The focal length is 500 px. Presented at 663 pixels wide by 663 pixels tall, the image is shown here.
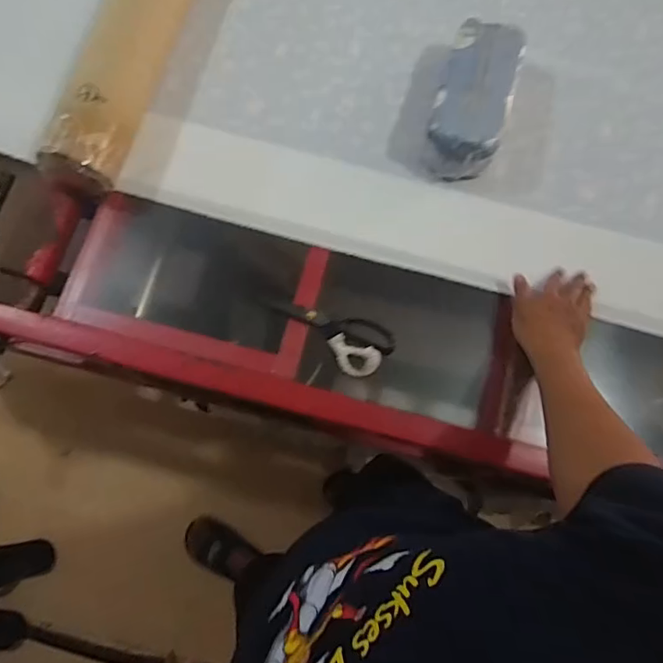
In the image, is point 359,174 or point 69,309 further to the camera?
point 359,174

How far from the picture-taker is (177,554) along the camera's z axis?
1.542 metres

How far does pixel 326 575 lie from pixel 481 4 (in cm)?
94.0

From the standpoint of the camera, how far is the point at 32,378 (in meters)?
1.591

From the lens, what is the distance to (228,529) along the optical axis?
1384mm

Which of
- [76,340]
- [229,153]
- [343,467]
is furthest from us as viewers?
[343,467]

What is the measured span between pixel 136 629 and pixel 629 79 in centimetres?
178.2

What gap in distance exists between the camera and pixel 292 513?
151.5 cm

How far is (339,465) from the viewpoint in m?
1.451

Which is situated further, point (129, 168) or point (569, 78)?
point (569, 78)

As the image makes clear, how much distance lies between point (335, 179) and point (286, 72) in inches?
7.75

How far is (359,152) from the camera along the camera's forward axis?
0.796 meters

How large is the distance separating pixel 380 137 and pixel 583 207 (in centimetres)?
33.7

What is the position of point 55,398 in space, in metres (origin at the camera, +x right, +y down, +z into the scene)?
(-0.885, 0.217, 1.601)

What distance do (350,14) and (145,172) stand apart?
1.460 feet

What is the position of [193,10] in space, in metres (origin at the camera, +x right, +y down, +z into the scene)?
(-0.233, -0.541, 0.840)

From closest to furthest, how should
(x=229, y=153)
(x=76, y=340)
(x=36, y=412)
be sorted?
(x=76, y=340) < (x=229, y=153) < (x=36, y=412)

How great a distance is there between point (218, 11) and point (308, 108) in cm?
24.7

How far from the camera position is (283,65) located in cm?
81.9

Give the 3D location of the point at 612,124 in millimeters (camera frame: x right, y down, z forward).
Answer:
(441, -325, 783)

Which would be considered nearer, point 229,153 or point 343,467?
point 229,153

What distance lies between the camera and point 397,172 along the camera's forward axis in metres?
0.793

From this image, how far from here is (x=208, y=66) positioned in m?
0.822
